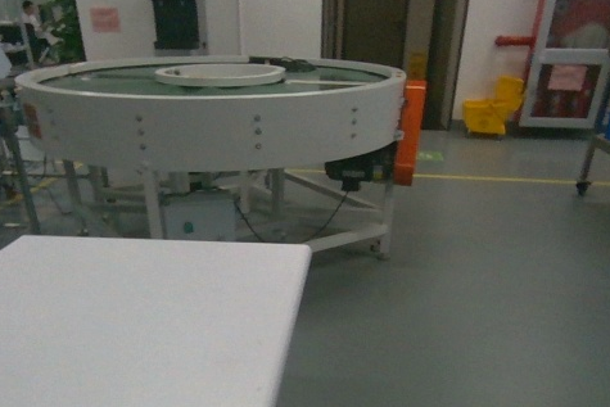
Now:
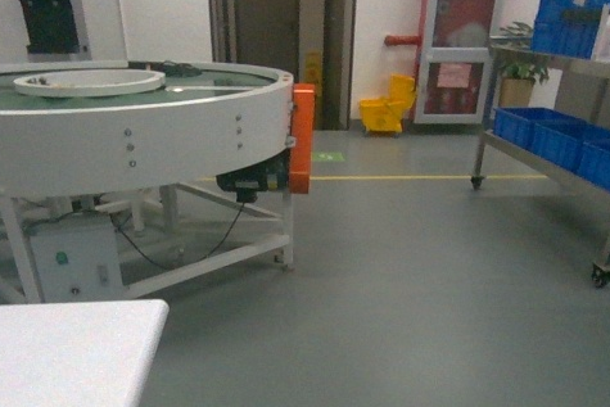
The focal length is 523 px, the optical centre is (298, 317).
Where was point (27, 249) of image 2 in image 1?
[160, 217]
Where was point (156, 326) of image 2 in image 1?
[303, 265]
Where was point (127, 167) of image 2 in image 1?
[254, 149]
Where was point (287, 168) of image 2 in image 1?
[392, 160]
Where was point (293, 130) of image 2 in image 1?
[402, 124]
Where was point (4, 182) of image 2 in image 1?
[150, 157]
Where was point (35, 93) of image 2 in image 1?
[173, 82]
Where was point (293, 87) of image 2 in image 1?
[405, 84]
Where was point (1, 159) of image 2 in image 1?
[150, 137]
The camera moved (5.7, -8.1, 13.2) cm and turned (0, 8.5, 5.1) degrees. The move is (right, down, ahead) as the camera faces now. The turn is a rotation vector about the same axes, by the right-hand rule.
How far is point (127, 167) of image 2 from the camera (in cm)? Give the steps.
In image 1: (254, 149)
Lens distortion: small
With the camera's turn undone = (254, 149) rotated by (0, -8.5, -5.1) degrees = (159, 153)
Parallax in x = 159 - 127 = 32 px
Pixels from centre = 159 - 298 = -139 px
Depth = (focal length * move right - pixels from centre * move ahead) / parallax = (523 * 5.7 - (-139) * 13.2) / 32 = (2981.1 - (-1834.8)) / 32 = 4815.9 / 32 = 150.5 cm
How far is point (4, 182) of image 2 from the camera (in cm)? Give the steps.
In image 1: (150, 157)
Lens distortion: small
With the camera's turn undone = (150, 157) rotated by (0, -8.5, -5.1) degrees = (47, 166)
Parallax in x = 47 - 4 = 43 px
Pixels from centre = 47 - 298 = -251 px
Depth = (focal length * move right - pixels from centre * move ahead) / parallax = (523 * 5.7 - (-251) * 13.2) / 43 = (2981.1 - (-3313.2)) / 43 = 6294.3 / 43 = 146.4 cm
